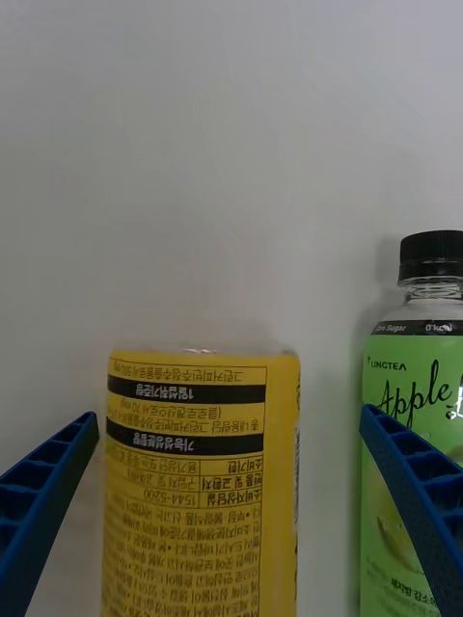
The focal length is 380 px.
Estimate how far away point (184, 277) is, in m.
0.163
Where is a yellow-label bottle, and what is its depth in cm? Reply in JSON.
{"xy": [202, 483], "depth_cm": 9.6}
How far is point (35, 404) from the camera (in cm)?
13.9
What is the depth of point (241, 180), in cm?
17.6
